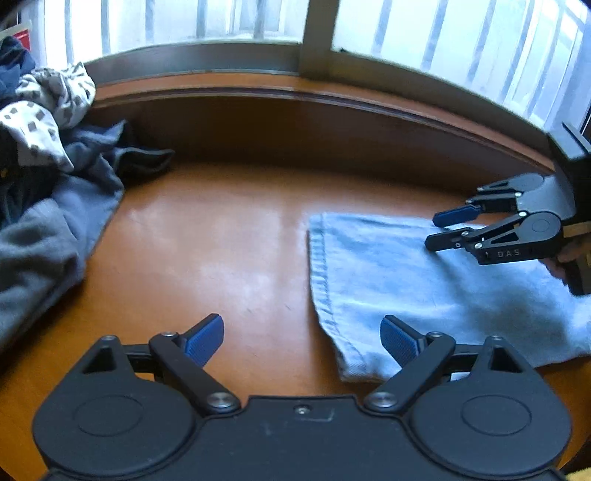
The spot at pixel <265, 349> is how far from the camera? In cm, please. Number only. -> 19.1
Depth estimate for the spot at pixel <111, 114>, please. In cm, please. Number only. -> 26.3
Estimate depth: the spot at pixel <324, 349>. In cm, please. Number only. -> 19.8
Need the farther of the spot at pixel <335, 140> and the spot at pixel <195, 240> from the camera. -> spot at pixel <335, 140>
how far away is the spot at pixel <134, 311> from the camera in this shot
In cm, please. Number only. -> 18.8
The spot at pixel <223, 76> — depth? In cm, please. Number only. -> 31.7
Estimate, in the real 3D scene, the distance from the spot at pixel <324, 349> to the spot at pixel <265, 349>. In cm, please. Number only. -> 4.4
